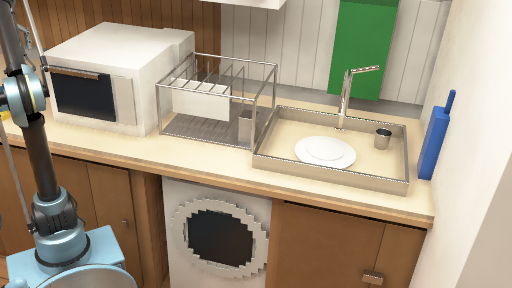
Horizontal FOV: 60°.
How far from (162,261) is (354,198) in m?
1.167

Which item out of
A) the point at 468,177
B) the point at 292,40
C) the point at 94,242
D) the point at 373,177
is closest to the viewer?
the point at 468,177

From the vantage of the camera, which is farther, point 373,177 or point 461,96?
point 373,177

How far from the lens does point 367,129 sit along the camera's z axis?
205.6 cm

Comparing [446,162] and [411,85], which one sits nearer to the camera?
[446,162]

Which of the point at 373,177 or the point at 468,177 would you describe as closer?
the point at 468,177

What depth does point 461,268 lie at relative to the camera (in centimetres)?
117.6

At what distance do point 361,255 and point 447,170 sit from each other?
511 mm

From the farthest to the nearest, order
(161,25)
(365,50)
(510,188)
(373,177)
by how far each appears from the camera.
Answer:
(161,25), (365,50), (373,177), (510,188)

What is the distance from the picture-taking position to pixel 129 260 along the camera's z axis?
2199 millimetres

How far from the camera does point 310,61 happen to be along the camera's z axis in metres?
2.333

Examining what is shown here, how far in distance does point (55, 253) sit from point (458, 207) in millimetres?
1367

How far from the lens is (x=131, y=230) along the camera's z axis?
6.831ft

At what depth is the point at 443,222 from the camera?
1.448 metres

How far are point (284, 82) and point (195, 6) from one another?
621 millimetres

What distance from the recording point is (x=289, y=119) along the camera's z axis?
84.02 inches

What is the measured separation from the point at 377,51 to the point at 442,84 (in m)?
0.373

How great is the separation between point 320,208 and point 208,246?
2.014 ft

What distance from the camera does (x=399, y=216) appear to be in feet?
5.258

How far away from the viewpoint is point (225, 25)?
2.353 meters

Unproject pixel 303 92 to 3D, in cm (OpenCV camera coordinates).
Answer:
(26.5, -28.7, 247.7)

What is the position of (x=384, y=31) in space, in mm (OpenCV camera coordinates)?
(597, -523, 2063)

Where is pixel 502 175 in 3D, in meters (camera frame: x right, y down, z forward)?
(0.560, 0.072, 1.008)
